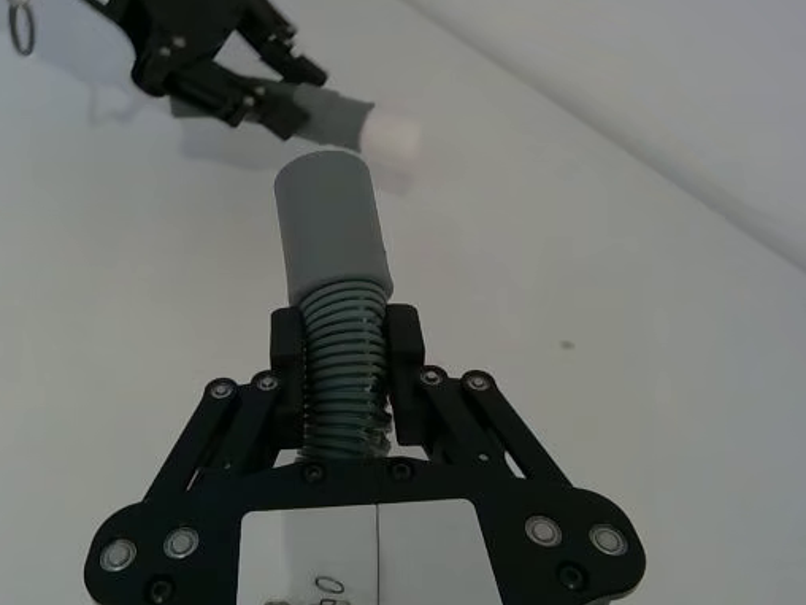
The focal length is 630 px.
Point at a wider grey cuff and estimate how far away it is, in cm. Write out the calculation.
Location: (329, 223)
Endpoints: (281, 233), (378, 220)
Size in pixels = sqrt((378 - 281)**2 + (233 - 220)**2) = 98 px
Physical size ~ 2.8 cm
Distance = focal length * physical size / size in pixels = 630 * 2.8 / 98 = 18.0 cm
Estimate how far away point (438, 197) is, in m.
0.368
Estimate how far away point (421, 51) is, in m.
0.477
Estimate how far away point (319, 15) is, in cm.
50.9
